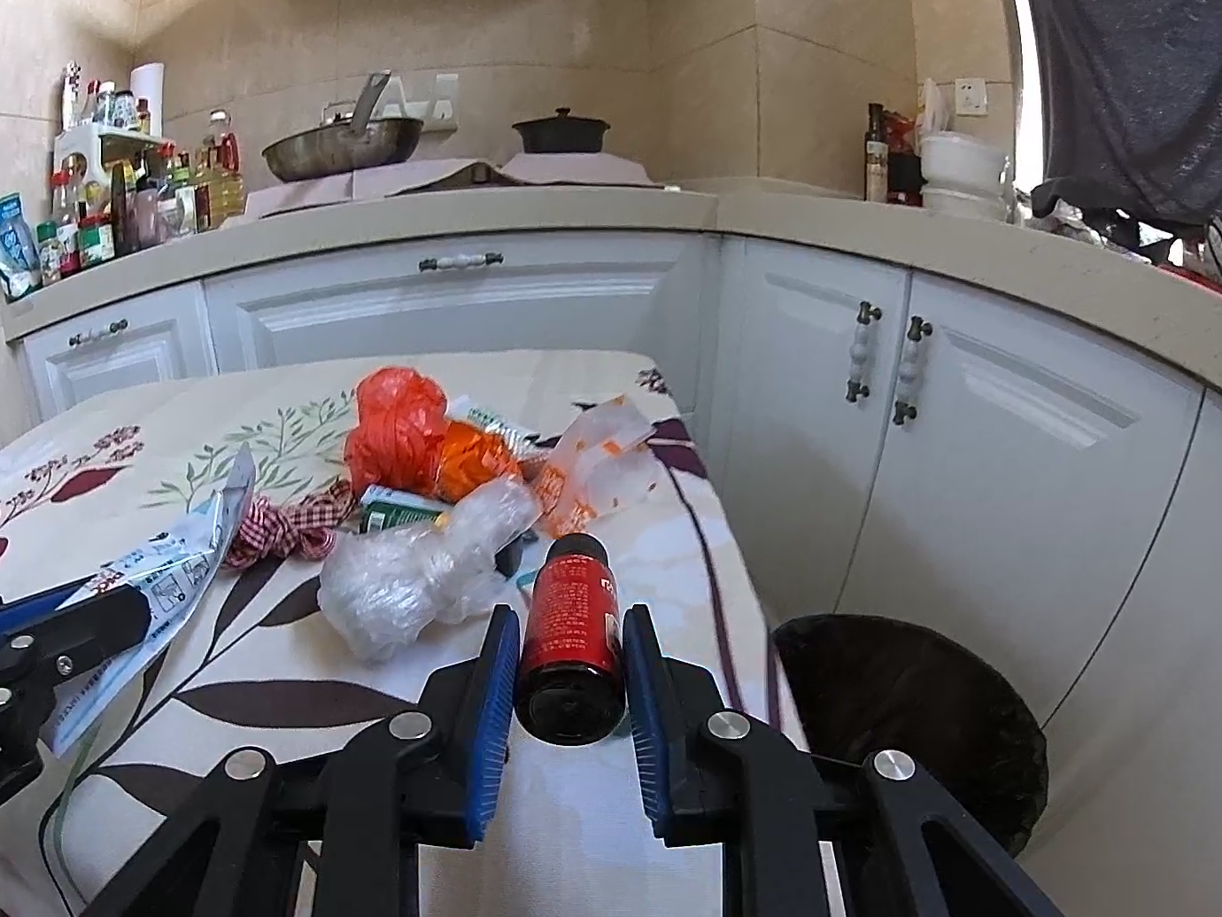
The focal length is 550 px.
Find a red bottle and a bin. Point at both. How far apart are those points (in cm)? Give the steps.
Red bottle: at (572, 626), depth ≈ 11.5 cm
Bin: at (916, 712), depth ≈ 40.0 cm
Offset across the image ≈ 36.2 cm
Depth offset = 40.0 − 11.5 = 28.5 cm
Total distance = √(offset across the image² + depth offset²) = √(36.2² + 28.5²) = 46.1 cm
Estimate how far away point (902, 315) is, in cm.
48.8
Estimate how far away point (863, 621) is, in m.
0.43
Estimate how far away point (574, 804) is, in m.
0.13
